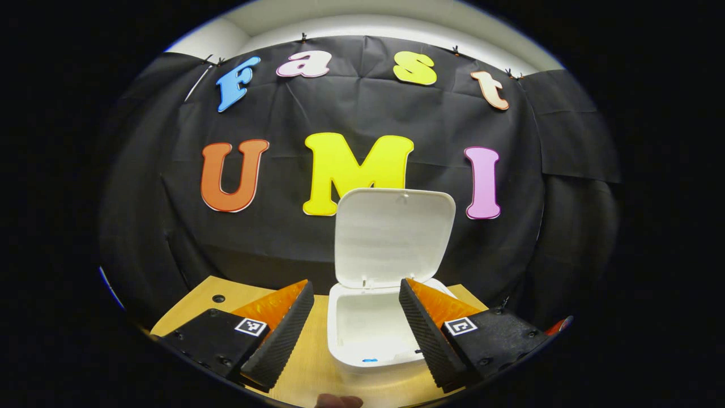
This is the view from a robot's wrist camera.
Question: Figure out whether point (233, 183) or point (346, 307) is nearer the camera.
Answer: point (346, 307)

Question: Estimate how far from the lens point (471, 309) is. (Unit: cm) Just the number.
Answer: 8

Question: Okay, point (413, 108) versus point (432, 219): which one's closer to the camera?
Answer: point (432, 219)

